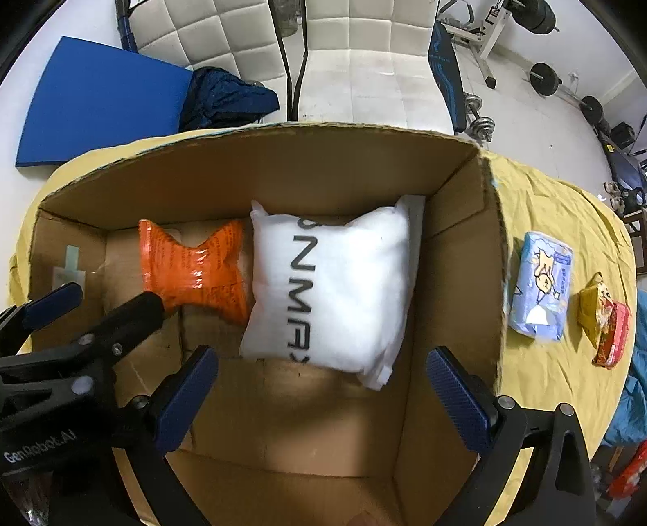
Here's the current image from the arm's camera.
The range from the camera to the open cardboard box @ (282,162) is 4.5 inches.
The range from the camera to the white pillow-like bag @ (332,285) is 4.9 inches.
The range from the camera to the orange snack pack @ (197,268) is 6.1 inches.
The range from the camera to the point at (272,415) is 7.0 inches.
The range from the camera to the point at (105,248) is 7.6 inches.
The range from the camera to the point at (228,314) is 6.7 inches.
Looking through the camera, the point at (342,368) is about 5.2 inches away.
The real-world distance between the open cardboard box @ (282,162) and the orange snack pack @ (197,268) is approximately 3.6 inches.
